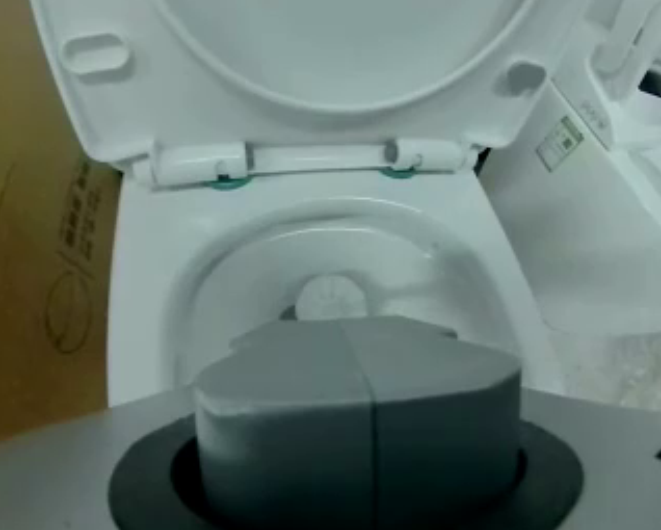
[request] I'd like to know the distance between the surface at (156, 117) and the surface at (470, 219).
[reply] 284 mm.
[request] depth of the surface at (156, 17)
[reply] 121 mm.
[request] Would the surface at (470, 219) be more than 600 mm from the camera in this shot?
[reply] Nope.
[request] Report the depth value at the surface at (366, 34).
[reply] 164 mm.
[request] What's the depth of the surface at (140, 242) in this frame?
[reply] 226 mm.
[request] Is the surface at (504, 331) more in the foreground than the surface at (156, 117)?
[reply] Nope.
[request] Depth of the surface at (566, 140) from the viewer?
[reply] 451 mm.
[request] How far apart, point to point, are the surface at (504, 331) and the surface at (566, 140)?
[reply] 432 mm.
